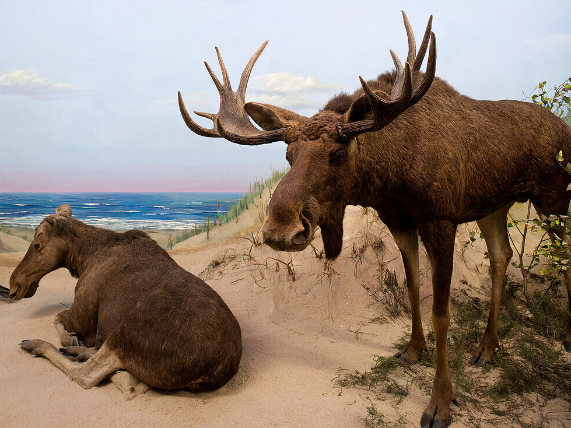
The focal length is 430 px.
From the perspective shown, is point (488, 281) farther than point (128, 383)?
Yes

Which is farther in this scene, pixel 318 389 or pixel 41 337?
pixel 41 337

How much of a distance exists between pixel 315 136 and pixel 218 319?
1413 millimetres

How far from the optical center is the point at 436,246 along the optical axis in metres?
2.69

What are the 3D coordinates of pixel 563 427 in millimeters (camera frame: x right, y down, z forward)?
(1616, 1238, 2489)

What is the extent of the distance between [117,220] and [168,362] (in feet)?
14.8

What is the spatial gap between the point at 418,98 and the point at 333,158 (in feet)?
1.88

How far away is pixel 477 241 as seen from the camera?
5385mm

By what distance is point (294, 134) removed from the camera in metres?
2.54

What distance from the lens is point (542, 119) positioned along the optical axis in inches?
128

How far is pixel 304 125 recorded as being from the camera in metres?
2.54

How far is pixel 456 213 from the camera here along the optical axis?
9.03 ft

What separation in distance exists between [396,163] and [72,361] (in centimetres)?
269

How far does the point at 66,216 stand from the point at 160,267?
4.60 ft

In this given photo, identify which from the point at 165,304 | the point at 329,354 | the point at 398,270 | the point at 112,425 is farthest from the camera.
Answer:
the point at 398,270

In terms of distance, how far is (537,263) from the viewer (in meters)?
3.72

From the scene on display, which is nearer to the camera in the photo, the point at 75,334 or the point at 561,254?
the point at 561,254

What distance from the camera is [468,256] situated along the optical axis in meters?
5.08

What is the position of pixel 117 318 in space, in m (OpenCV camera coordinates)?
(-1.23, 0.77, 3.16)

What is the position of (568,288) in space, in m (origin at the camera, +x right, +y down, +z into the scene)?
(2.37, 0.62, 3.59)

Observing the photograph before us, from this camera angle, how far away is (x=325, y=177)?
94.6 inches

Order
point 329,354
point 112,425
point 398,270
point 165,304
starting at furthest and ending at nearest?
point 398,270
point 329,354
point 165,304
point 112,425

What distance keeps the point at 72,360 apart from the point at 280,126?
2.37 meters
